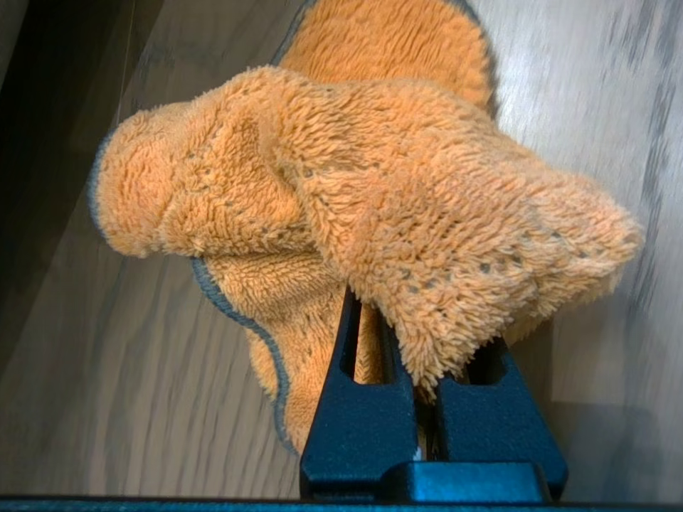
| the surface at x=48, y=109 compared to the surface at x=207, y=67, nearer | The surface at x=207, y=67 |
| distance between the surface at x=207, y=67 and the surface at x=5, y=417 | 166 mm |
| measured distance the surface at x=48, y=109 to the surface at x=38, y=71 | 18 mm |
| larger camera distance the surface at x=156, y=67 or the surface at x=15, y=420 | The surface at x=15, y=420 |
| depth at the surface at x=5, y=417 | 198 mm |
